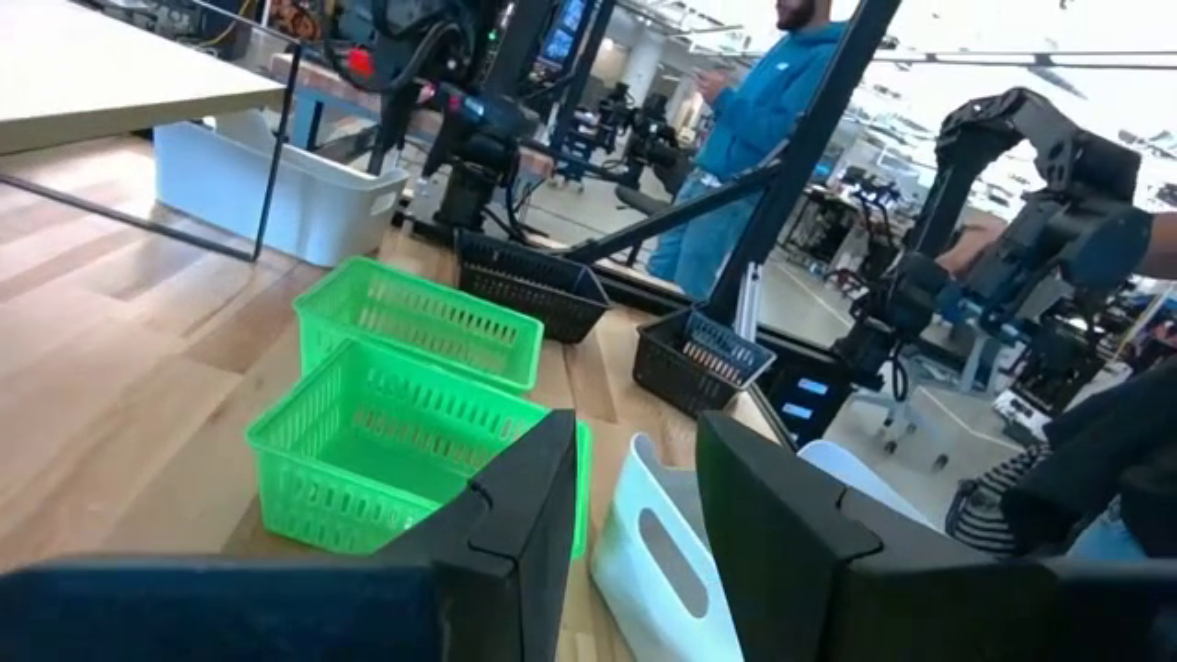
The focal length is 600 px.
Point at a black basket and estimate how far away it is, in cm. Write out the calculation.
Location: (525, 284)
Edges: (459, 266), (602, 313)
Size in the image = sqrt((602 - 459)^2 + (313 - 266)^2) = 151 px
Actual size ≈ 14.5 cm
Depth = focal length * actual size / size in the image = 600 * 14.5 / 151 = 57.6 cm
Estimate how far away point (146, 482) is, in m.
0.276
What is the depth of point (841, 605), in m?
0.059
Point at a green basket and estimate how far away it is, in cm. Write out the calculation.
Location: (374, 304)
Edges: (299, 312), (541, 335)
Size in the image = sqrt((541 - 299)^2 + (335 - 312)^2) = 243 px
Actual size ≈ 17.0 cm
Depth = focal length * actual size / size in the image = 600 * 17.0 / 243 = 42.0 cm
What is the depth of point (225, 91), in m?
0.362
